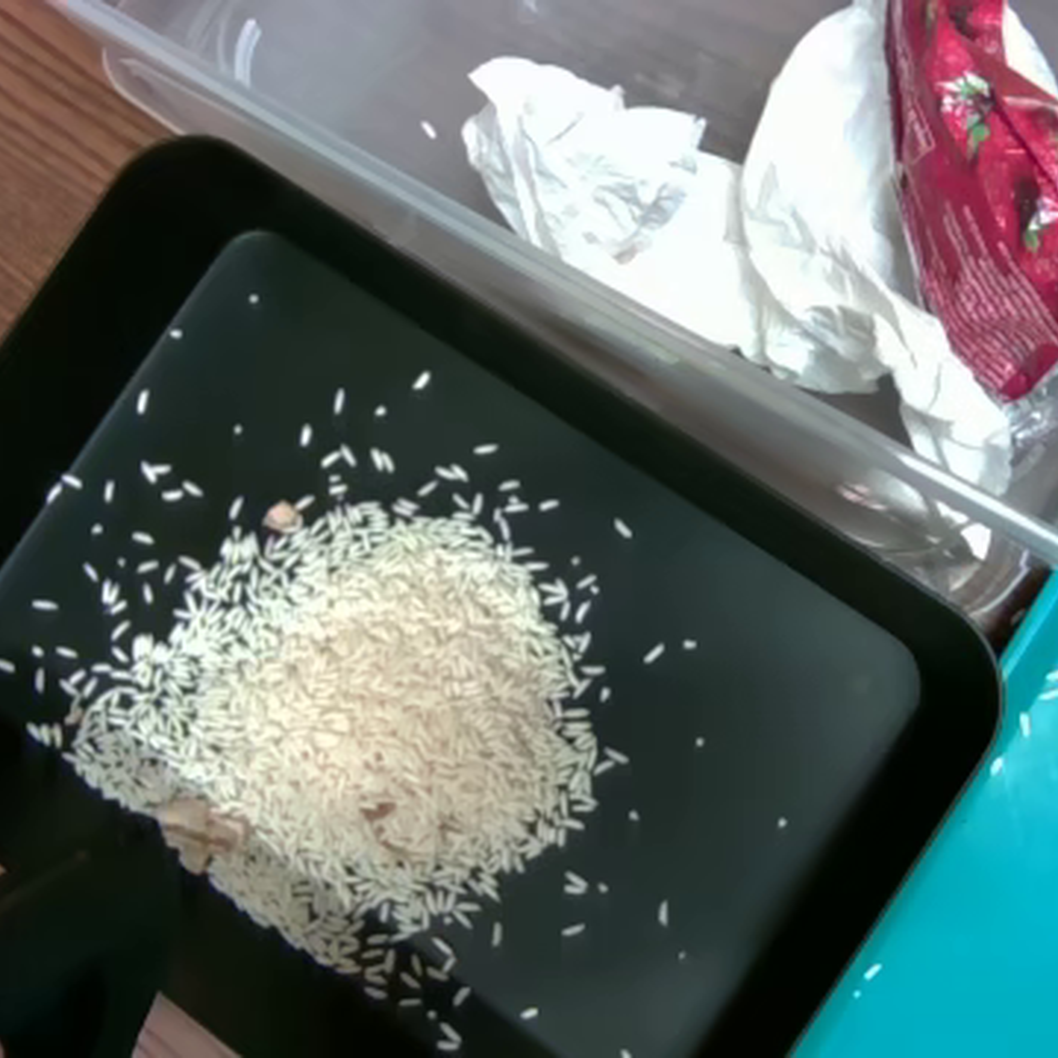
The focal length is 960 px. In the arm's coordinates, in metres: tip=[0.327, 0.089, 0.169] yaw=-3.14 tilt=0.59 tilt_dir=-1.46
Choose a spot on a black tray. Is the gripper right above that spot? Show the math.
Black tray: pixel (824, 692)
Where the gripper would land: (676, 728)
Gap right in the image ≈ 0.041 m
Gap up in the image ≈ 0.011 m
Image right, in the arm's axes = (cos(yaw), sin(yaw)) = (cos(-3.14), sin(-3.14)) = (-1.000, -0.002)
Image up, in the arm's axes = (-sin(yaw), cos(yaw)) = (0.002, -1.000)
Move = gap right · image right + gap up · image up = 0.041 · (-1.000, -0.002) + 0.011 · (0.002, -1.000) = (-0.041, -0.011) m
Goal = tip + move = (0.327, 0.089) + (-0.041, -0.011) = (0.286, 0.078) m
Distance to move = √((-0.041)² + (-0.011)²) = 0.042 m
Lined up (within 0.02 m)? 0.042 ≥ 0.02, so no
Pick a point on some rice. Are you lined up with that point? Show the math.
Rice: pixel (354, 706)
Where the gripper would land: (676, 728)
Gap right in the image ≈ -0.092 m
Gap up in the image ≈ 0.004 m
Image right, in the arm's axes = (cos(yaw), sin(yaw)) = (cos(-3.14), sin(-3.14)) = (-1.000, -0.002)
Image up, in the arm's axes = (-sin(yaw), cos(yaw)) = (0.002, -1.000)
Move = gap right · image right + gap up · image up = -0.092 · (-1.000, -0.002) + 0.004 · (0.002, -1.000) = (0.092, -0.004) m
Goal = tip + move = (0.327, 0.089) + (0.092, -0.004) = (0.419, 0.085) m
Distance to move = √(0.092² + (-0.004)²) = 0.092 m
Lined up (within 0.02 m)? 0.092 ≥ 0.02, so no
